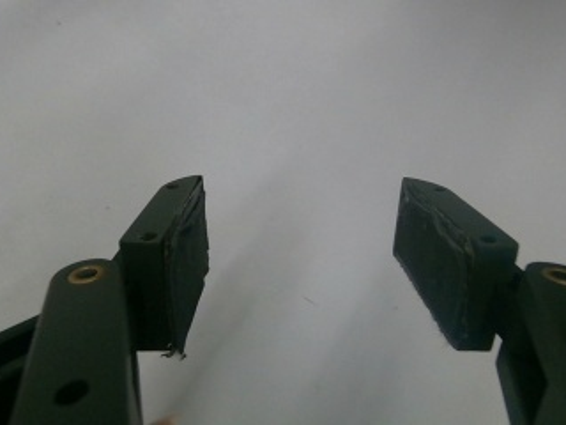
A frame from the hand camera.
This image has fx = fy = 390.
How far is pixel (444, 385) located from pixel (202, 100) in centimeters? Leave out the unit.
15.7
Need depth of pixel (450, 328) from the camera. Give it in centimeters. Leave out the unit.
8.5
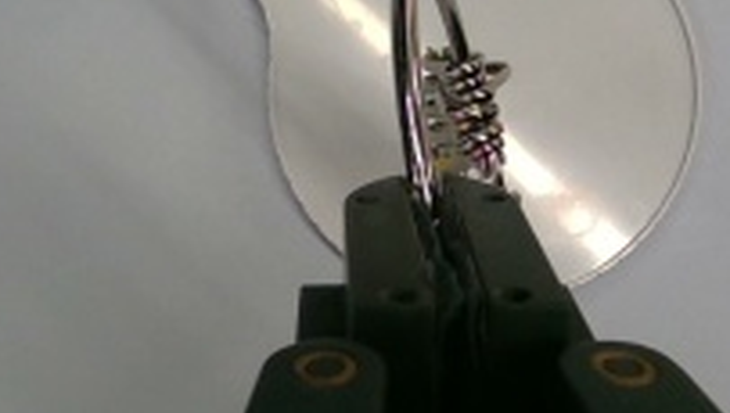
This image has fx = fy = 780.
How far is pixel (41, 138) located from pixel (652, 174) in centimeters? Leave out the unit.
24.9
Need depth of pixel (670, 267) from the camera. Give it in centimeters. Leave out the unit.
31.6
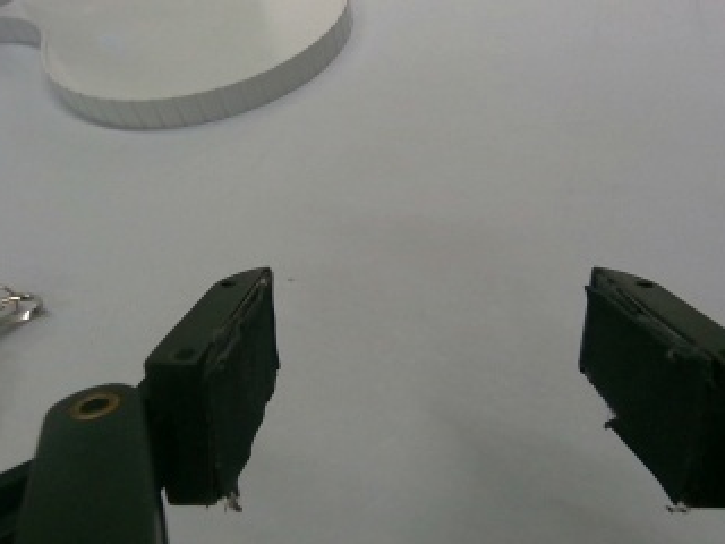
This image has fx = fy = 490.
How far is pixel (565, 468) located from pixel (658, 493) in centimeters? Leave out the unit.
2.3
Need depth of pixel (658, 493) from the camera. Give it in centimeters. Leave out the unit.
12.3
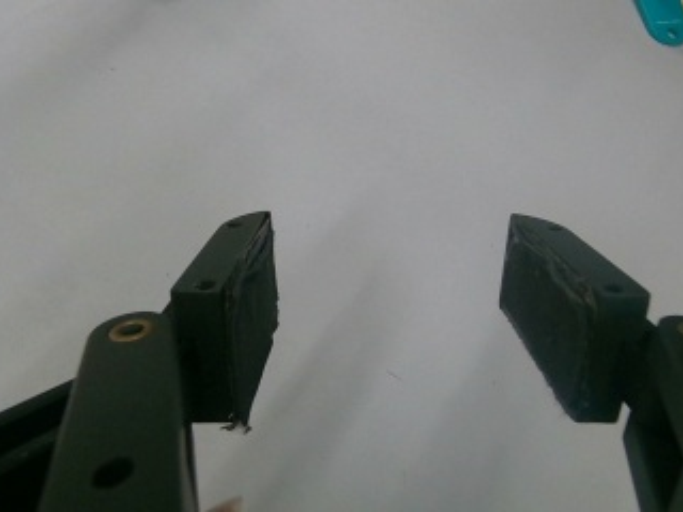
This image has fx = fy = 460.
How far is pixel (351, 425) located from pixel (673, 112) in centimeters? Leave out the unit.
20.9
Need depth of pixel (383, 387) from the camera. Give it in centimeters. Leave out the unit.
15.9
